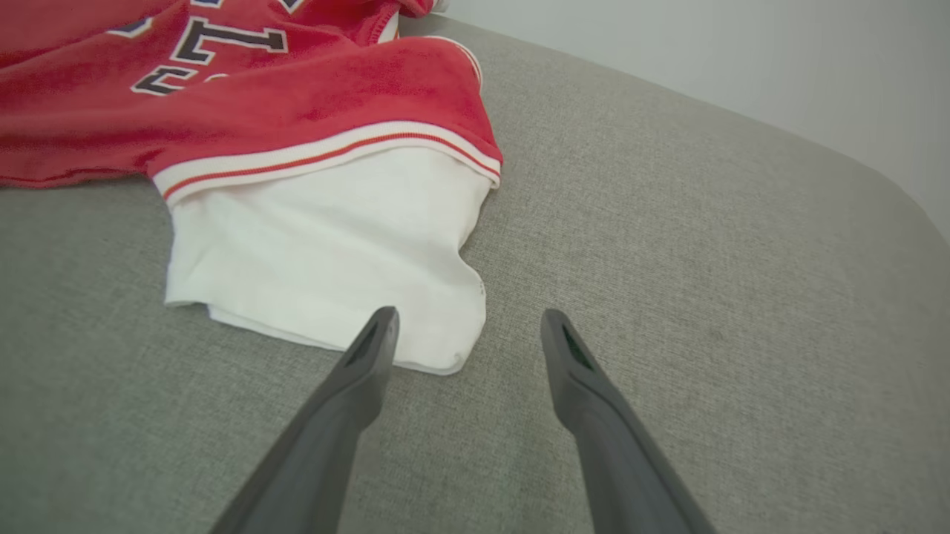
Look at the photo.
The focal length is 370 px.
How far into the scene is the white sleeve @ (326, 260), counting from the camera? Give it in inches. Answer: ~6.1 in
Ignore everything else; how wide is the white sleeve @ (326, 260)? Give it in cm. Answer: ~8.0 cm
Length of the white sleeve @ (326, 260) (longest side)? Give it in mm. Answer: ~120 mm
